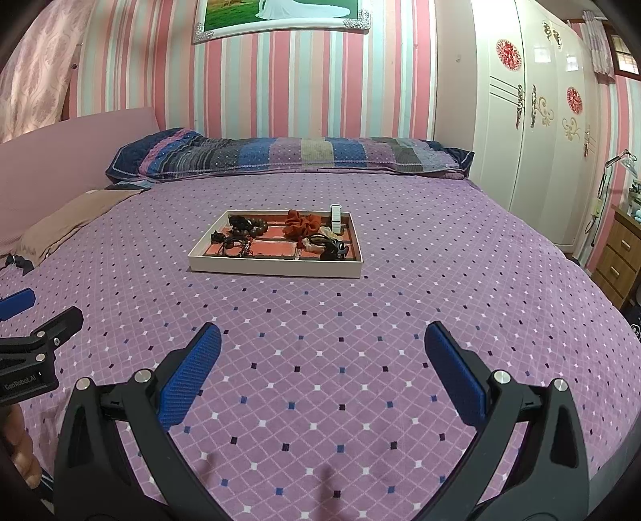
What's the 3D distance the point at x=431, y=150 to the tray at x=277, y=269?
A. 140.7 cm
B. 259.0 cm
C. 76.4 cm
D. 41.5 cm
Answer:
A.
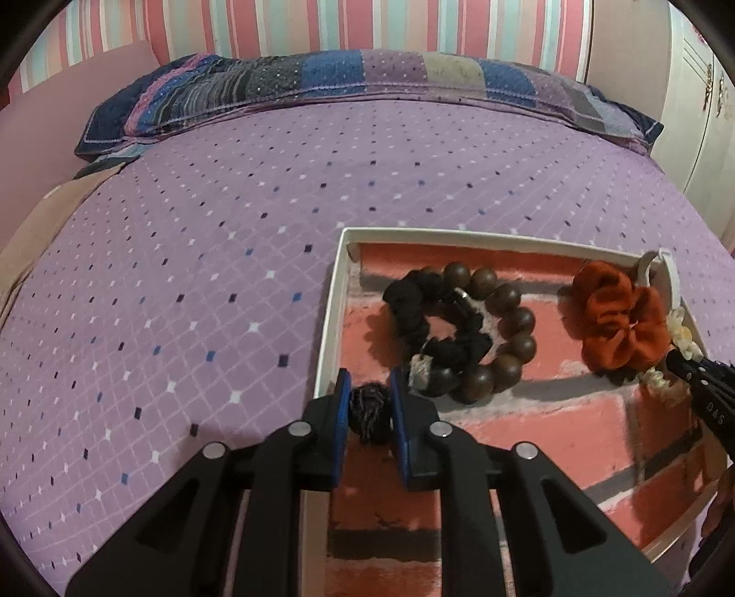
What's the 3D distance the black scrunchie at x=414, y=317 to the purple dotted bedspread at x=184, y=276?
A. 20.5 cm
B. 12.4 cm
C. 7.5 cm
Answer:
A.
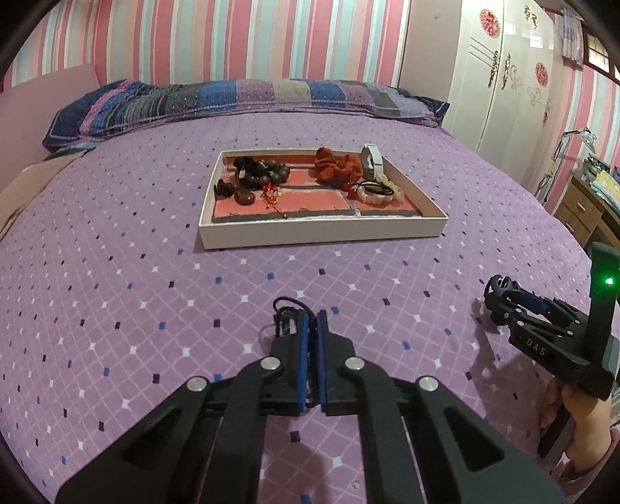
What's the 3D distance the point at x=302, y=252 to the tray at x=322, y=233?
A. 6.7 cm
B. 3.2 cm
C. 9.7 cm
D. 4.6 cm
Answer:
B.
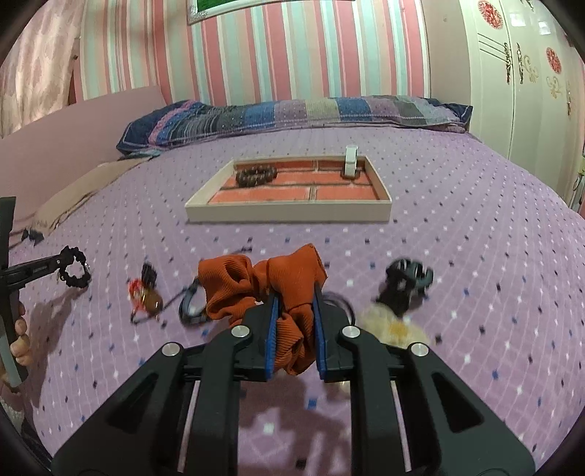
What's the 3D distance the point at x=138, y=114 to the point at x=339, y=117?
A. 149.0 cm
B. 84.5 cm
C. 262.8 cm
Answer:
A.
